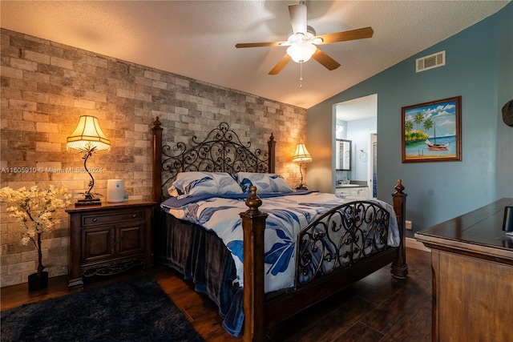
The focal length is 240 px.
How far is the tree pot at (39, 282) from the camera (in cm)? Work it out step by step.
Edges: (27, 281), (48, 281)
Physical size ≈ 18.7 cm
Size in the image = 48 - 27 = 21 px
Distance from the camera = focal length * physical size / size in the image = 240 * 18.7 / 21 = 213.7 cm
